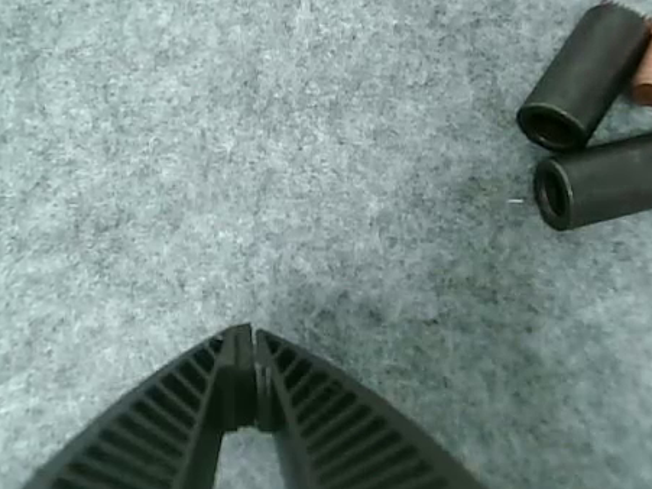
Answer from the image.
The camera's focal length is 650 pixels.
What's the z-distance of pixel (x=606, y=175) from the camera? The depth is 5.9 inches.
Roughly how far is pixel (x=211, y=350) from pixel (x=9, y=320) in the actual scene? They're about 2.8 inches apart.
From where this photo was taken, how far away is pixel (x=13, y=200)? Looks like 6.5 inches.
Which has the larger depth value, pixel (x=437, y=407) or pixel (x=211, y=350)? That would be pixel (x=437, y=407).
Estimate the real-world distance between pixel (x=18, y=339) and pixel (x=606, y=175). It comes to 5.6 inches.
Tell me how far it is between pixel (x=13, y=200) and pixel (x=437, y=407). Approximately 4.6 inches.
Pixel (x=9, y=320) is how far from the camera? About 6.2 inches.
